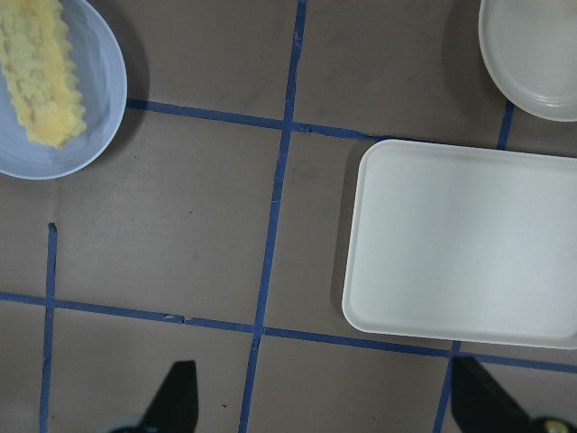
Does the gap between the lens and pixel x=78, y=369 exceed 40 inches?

no

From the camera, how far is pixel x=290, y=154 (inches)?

18.2 inches

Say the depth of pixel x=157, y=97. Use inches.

17.9 inches

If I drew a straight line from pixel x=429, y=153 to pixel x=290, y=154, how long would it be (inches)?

6.0 inches

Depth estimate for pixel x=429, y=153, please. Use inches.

18.2 inches

